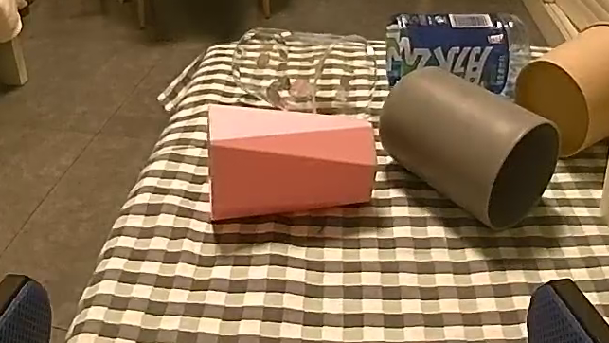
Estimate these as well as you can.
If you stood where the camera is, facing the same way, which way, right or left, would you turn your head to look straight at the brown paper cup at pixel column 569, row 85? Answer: right
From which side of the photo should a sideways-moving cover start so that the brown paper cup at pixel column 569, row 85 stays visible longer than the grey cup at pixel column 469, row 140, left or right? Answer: left
